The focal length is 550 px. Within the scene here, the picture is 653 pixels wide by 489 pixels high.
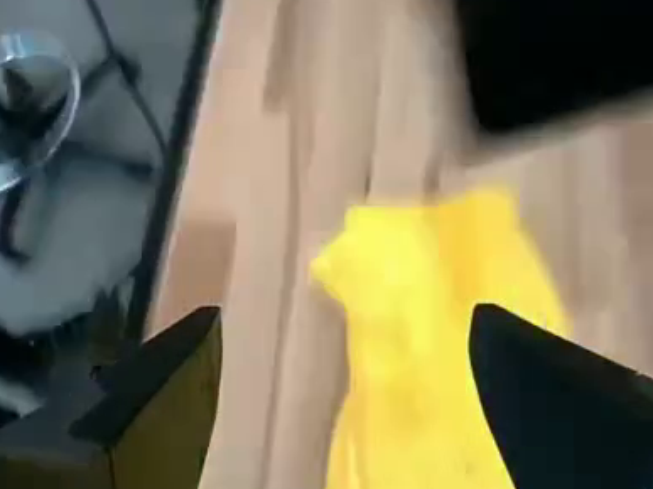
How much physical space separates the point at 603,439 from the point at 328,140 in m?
0.30

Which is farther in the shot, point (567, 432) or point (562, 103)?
point (562, 103)

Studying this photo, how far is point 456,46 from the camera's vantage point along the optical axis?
362mm

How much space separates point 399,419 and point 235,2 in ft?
1.05

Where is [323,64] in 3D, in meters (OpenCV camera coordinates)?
(-0.003, -0.124, 0.377)

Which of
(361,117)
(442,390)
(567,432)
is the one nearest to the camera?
(567,432)

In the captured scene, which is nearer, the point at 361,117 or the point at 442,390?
the point at 442,390

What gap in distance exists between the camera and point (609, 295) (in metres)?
0.29

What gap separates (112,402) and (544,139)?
31.6 centimetres

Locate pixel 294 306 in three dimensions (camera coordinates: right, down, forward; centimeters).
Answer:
(-1.9, 3.6, 32.3)

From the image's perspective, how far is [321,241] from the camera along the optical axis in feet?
1.09

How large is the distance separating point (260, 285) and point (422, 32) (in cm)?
20.1

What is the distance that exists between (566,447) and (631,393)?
1.2 centimetres

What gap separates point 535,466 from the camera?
3.37 inches

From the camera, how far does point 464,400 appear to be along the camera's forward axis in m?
0.29

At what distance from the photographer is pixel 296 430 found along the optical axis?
0.981 ft

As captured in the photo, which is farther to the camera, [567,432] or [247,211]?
[247,211]

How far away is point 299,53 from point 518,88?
149 mm

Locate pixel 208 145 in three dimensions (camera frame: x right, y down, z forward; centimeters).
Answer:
(-8.2, -6.8, 37.3)

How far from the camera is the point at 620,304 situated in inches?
11.39

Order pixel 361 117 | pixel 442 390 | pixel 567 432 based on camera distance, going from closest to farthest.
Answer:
pixel 567 432
pixel 442 390
pixel 361 117

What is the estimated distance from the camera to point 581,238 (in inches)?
11.99

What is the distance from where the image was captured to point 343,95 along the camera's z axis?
36.6 cm
